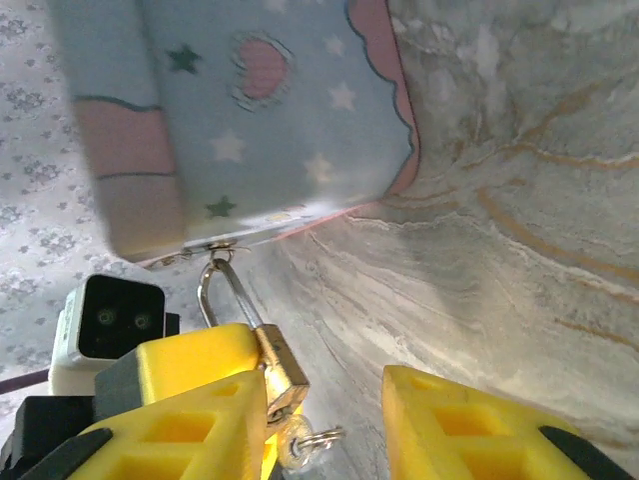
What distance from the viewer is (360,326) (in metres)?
0.15

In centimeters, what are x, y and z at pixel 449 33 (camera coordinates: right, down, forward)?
(2.7, -4.4, 8.2)

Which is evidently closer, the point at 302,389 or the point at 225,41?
the point at 225,41

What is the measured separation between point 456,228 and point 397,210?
0.02 meters

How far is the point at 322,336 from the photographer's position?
0.656 ft

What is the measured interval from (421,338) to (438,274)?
25 millimetres

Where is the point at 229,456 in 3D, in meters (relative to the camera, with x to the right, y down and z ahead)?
(-0.015, 0.035, 0.062)

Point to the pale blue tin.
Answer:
(251,120)

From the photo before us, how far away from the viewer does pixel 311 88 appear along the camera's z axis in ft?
0.29

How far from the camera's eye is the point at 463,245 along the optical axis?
0.09 m

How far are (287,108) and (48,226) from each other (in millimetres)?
666

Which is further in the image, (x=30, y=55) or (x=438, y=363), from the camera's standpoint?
(x=30, y=55)

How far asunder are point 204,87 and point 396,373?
0.07 meters

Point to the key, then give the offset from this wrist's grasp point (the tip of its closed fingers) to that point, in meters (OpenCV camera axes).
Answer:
(301, 442), offset (-0.007, 0.025, 0.023)

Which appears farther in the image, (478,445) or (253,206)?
(253,206)

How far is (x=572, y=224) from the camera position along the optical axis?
0.216 ft

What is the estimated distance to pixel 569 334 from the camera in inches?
2.77

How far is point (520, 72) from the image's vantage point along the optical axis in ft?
0.23

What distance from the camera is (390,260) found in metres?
0.12
